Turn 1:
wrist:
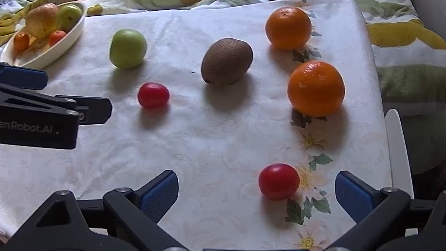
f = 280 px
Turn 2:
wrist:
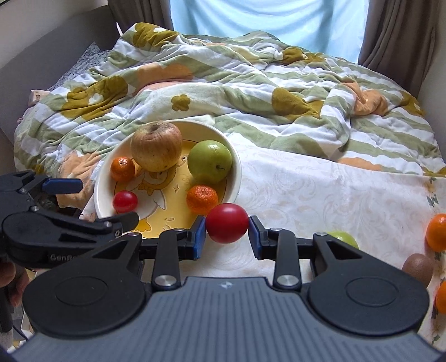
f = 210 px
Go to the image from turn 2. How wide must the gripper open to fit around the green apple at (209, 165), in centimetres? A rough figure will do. 5 centimeters
